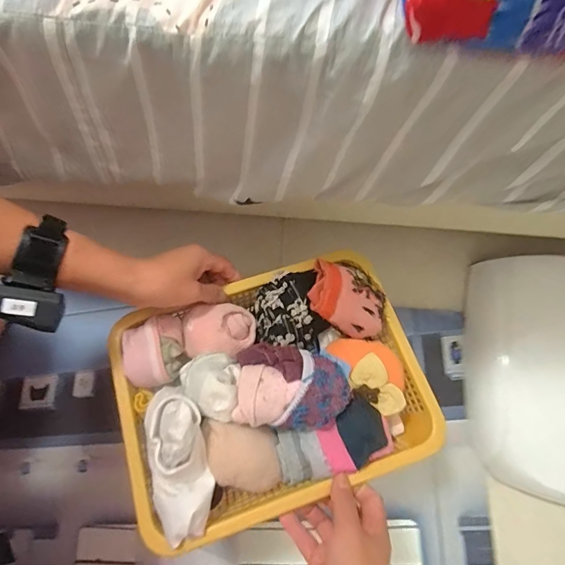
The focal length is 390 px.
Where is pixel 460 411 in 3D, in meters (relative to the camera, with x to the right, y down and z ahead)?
(0.255, 0.182, 0.603)

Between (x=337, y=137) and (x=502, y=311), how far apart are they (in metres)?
0.457

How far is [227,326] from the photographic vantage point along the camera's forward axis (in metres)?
0.419

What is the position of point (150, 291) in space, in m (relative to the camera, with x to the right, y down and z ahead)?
(-0.126, 0.008, 0.366)

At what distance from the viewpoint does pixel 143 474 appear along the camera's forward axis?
39.6 cm

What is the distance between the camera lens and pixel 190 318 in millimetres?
420

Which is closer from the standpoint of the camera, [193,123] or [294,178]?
[193,123]

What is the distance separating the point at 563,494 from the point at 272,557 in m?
0.392

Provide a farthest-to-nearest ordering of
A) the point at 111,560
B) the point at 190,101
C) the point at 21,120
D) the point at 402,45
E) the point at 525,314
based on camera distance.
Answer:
the point at 525,314, the point at 111,560, the point at 21,120, the point at 190,101, the point at 402,45

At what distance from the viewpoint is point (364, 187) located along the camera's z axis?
380mm

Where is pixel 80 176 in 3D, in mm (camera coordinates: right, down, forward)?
(-215, -113, 394)

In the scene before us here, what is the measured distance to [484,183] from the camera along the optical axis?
365 millimetres

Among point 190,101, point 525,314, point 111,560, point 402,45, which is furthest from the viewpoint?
point 525,314

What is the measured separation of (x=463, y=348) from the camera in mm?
638

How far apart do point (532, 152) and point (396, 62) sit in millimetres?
151

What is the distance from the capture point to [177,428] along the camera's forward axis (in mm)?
341

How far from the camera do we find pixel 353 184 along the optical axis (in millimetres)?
379

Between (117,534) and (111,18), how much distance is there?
0.603 metres

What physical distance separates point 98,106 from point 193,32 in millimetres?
108

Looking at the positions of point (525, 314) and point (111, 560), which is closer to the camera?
point (111, 560)

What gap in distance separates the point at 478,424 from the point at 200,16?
0.623 metres

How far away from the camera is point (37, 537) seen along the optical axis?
0.530 m
